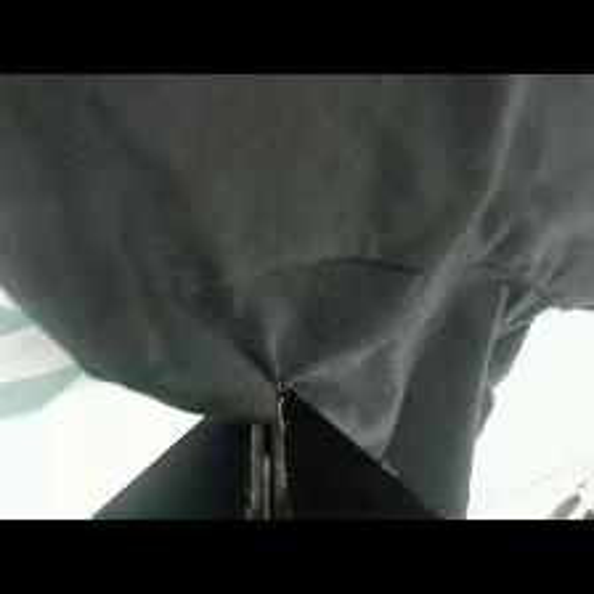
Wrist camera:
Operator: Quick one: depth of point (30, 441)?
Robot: about 14.4 cm
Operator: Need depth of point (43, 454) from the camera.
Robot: about 15.0 cm
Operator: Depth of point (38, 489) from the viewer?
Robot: about 15.5 cm
